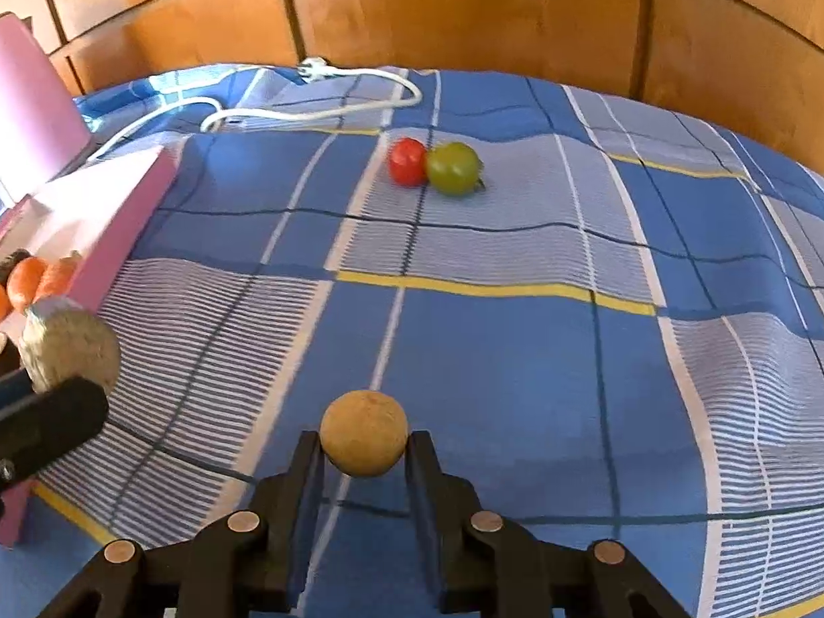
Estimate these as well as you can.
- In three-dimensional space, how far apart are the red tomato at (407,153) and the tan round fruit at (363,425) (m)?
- 0.184 m
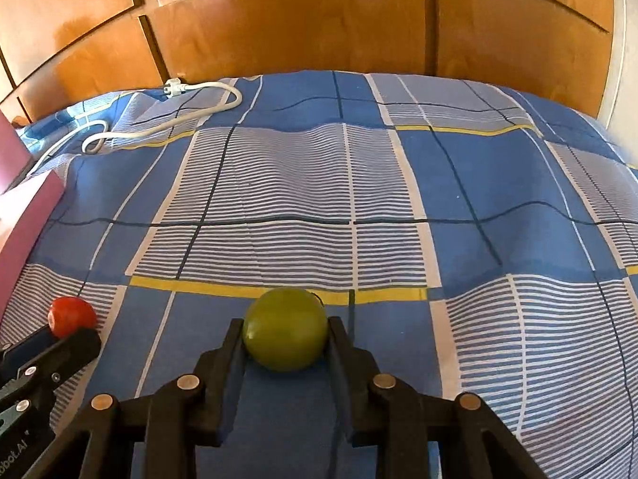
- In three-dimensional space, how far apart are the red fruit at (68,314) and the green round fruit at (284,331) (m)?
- 0.121 m
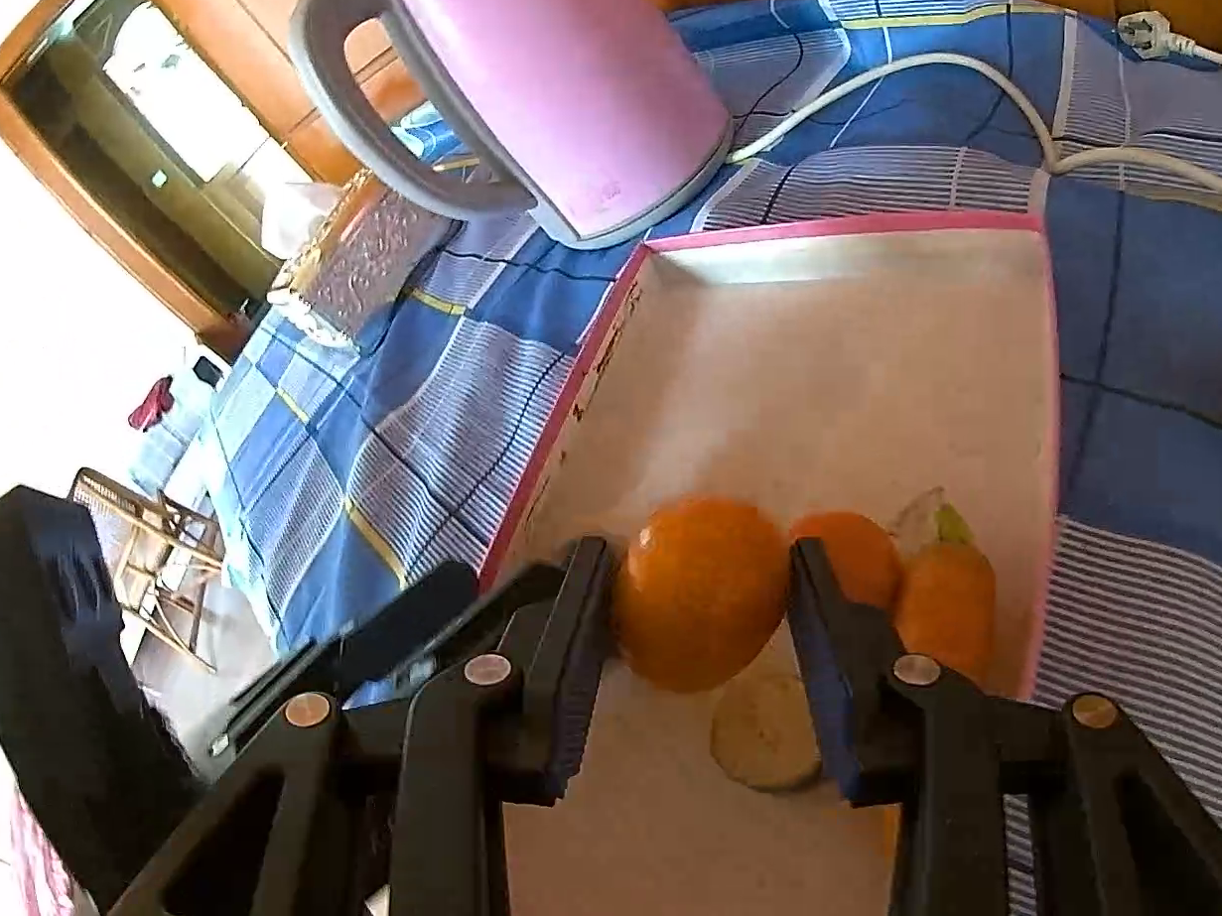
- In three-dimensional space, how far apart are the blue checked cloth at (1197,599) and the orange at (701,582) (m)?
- 0.159 m
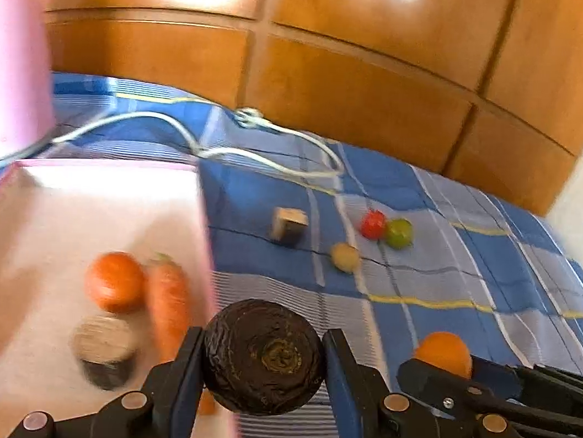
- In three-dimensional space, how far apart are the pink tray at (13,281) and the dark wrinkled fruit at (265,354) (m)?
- 0.206 m
